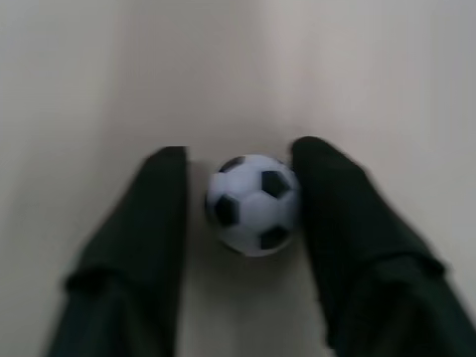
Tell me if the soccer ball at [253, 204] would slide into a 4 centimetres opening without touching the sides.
Yes.
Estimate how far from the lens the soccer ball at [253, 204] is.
About 7.9 centimetres.
